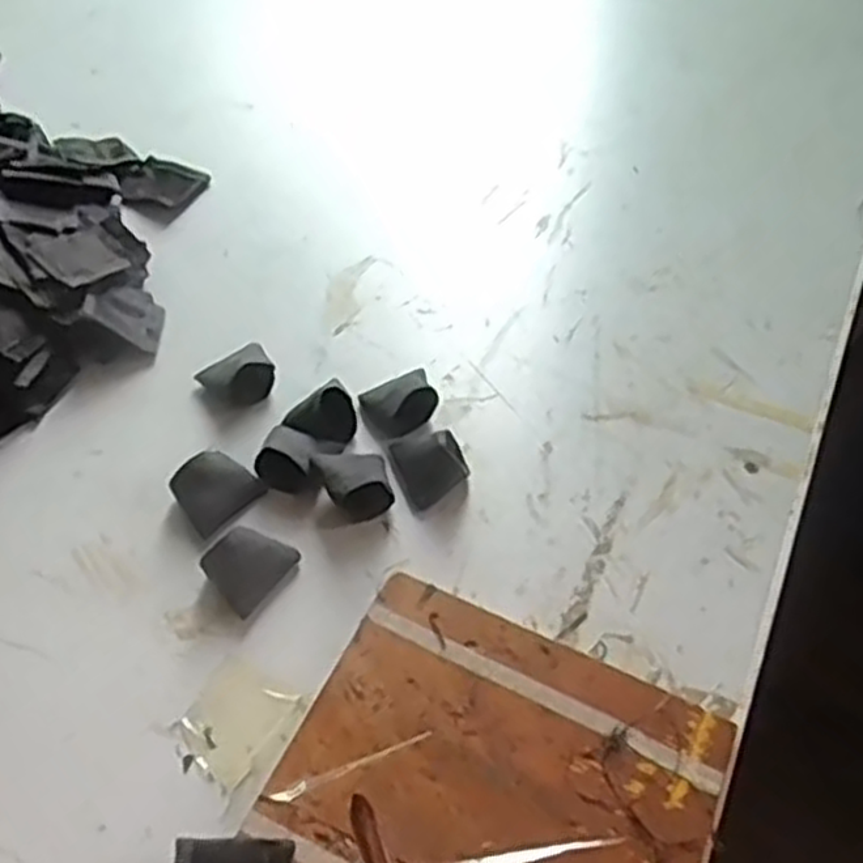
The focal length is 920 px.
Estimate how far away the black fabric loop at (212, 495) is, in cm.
48.9
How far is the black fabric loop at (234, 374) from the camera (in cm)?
54.1
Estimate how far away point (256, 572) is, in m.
0.447
